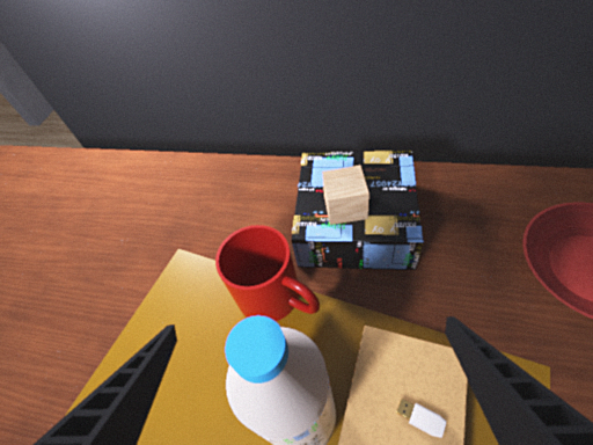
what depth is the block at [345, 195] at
~36.1 cm

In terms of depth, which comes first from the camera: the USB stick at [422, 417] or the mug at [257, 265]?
The USB stick

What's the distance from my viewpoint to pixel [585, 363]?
~33.3 cm

